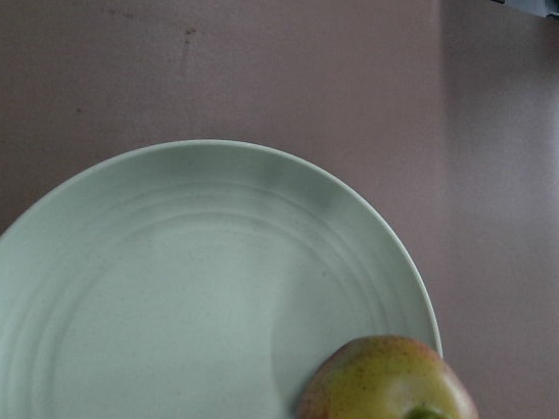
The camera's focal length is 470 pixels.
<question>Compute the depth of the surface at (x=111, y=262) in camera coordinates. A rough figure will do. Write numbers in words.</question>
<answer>two hundred twenty-three millimetres</answer>
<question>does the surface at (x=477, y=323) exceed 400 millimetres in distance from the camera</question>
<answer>no</answer>
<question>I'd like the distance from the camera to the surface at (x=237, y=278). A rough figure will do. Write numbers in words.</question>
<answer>two hundred forty-three millimetres</answer>
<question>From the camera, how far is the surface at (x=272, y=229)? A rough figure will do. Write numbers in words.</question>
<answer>two hundred fifty-one millimetres</answer>
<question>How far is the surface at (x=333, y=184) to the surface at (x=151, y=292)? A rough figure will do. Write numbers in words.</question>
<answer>one hundred six millimetres</answer>
